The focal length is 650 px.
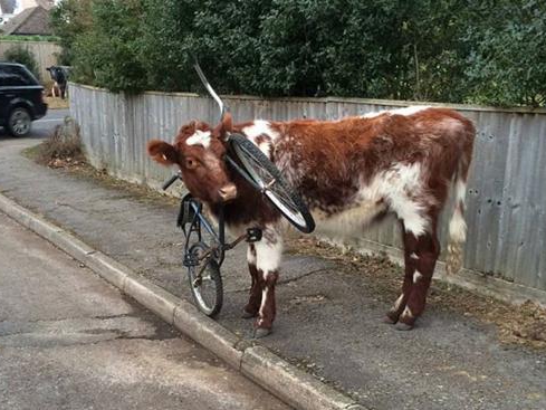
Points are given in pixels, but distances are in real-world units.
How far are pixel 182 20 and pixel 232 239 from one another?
3924 millimetres

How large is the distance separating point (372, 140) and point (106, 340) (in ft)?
8.48

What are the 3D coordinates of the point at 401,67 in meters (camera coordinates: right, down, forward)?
(1.35, -1.45, 6.87)

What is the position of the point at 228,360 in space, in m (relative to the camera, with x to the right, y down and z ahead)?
(-0.33, 1.13, 4.72)

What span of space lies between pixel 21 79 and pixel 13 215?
9745 millimetres

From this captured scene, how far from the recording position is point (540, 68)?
4699 millimetres

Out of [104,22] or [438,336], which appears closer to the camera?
[438,336]

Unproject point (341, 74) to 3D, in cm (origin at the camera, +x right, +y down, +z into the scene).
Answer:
(71, -136, 675)

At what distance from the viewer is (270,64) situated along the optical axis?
7.03 m

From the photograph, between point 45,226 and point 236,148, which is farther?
point 45,226

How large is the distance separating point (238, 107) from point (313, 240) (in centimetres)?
196

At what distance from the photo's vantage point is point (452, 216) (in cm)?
502

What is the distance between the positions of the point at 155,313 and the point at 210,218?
3.90 ft

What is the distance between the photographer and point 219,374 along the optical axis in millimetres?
4559

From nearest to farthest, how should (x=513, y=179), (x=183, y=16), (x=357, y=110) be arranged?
1. (x=513, y=179)
2. (x=357, y=110)
3. (x=183, y=16)

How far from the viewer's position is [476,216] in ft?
18.4

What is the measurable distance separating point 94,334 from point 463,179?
314 centimetres

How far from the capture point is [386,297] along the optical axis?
18.4 ft

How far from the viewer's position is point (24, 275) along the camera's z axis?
6562 mm

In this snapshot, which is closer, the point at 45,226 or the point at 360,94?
the point at 360,94

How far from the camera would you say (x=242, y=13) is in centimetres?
730

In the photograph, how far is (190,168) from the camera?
447 cm

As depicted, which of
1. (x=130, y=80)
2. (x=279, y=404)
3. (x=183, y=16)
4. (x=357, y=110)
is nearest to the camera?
(x=279, y=404)
